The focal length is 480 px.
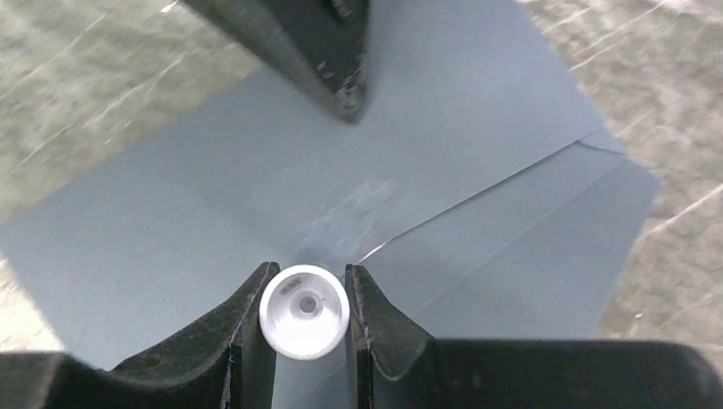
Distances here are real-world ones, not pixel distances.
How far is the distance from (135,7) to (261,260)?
0.360ft

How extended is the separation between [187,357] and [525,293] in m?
0.15

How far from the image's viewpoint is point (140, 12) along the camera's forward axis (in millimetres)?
182

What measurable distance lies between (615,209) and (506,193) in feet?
0.15

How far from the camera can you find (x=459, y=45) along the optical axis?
20.0 cm

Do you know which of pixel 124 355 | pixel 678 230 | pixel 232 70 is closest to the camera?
pixel 124 355

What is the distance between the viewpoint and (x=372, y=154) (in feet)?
0.62

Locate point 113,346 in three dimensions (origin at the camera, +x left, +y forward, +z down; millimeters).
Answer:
(88, 163, 50)

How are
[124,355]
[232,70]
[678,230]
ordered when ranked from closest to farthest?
[124,355] < [232,70] < [678,230]

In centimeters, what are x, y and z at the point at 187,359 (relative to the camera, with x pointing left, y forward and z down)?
(2.8, 7.4, 2.5)

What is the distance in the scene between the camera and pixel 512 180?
19.6cm

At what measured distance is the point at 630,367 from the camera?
3.3 centimetres

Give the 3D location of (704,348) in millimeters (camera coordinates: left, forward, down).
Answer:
(-139, 199, 58)

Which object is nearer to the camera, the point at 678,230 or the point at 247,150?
the point at 247,150

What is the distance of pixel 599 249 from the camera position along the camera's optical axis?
0.649ft

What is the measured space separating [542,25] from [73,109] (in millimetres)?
191

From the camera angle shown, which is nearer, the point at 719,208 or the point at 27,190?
the point at 27,190

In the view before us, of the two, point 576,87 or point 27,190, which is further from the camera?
point 576,87

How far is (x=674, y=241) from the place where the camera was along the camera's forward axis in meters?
0.20

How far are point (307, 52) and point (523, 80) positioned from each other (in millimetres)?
101

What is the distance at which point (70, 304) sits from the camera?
0.16m

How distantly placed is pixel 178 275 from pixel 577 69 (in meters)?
0.18

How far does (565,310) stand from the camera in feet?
0.63
